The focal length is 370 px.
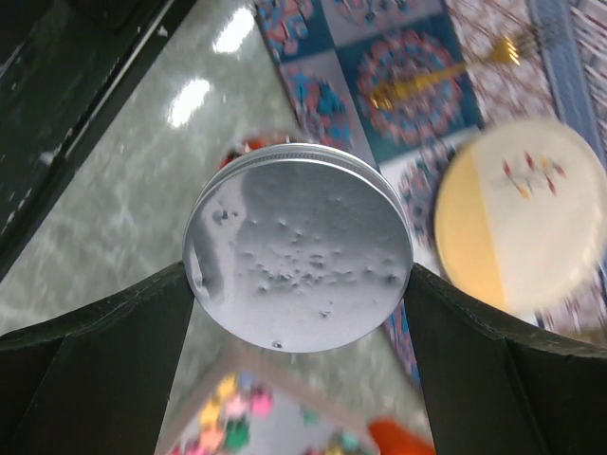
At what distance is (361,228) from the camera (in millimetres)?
128

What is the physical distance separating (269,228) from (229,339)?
256 mm

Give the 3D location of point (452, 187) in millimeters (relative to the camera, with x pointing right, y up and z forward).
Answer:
(141, 38, 370)

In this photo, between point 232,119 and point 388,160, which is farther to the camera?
point 388,160

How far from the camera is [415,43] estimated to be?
1.171 ft

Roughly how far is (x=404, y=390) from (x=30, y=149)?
41.6 centimetres

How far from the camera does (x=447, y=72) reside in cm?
36.6

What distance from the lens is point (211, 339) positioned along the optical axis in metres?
0.350

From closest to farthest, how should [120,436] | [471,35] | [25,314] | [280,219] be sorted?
[120,436]
[280,219]
[25,314]
[471,35]

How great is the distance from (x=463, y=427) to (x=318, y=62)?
32.0 centimetres

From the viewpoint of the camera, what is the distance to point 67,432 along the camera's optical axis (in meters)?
0.075

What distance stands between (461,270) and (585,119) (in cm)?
21.7

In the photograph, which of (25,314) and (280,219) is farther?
(25,314)

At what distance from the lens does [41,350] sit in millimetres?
66

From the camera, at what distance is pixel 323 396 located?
37.4 cm

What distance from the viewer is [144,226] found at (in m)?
0.329

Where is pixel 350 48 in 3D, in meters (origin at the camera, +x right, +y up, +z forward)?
(0.037, 0.165, 0.346)

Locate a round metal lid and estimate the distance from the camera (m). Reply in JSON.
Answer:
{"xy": [300, 251], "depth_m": 0.132}
